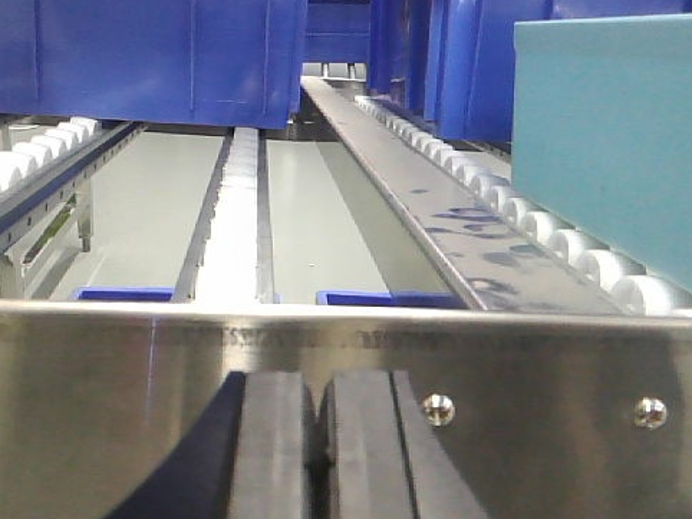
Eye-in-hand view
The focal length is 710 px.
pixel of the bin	(652, 145)
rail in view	Yes.
